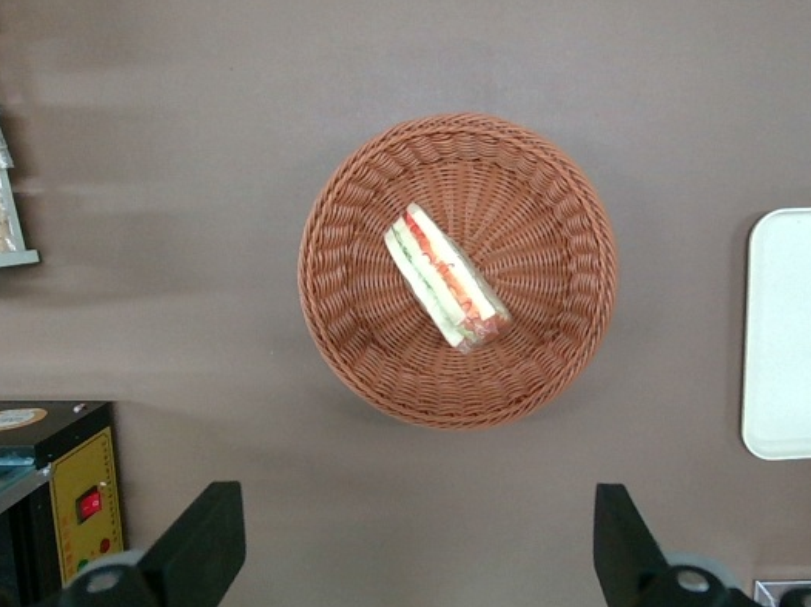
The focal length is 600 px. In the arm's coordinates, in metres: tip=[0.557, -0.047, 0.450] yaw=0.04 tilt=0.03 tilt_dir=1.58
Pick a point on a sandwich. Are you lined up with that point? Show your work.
Sandwich: pixel (447, 276)
Where the gripper would land: (451, 308)
Error right in the image ≈ -0.002 m
Error up in the image ≈ 0.025 m
Image right, in the arm's axes = (cos(yaw), sin(yaw)) = (cos(0.04), sin(0.04)) = (0.999, 0.040)
Image up, in the arm's axes = (-sin(yaw), cos(yaw)) = (-0.040, 0.999)
Move = error right * image right + error up * image up = -0.002 * (0.999, 0.040) + 0.025 * (-0.040, 0.999) = (-0.003, 0.025) m
Target = tip + move = (0.557, -0.047) + (-0.003, 0.025) = (0.554, -0.022) m
Distance to move = sqrt((-0.003)^2 + 0.025^2) = 0.025 m
Lined up (within 0.02 m)? 0.025 >= 0.02, so no
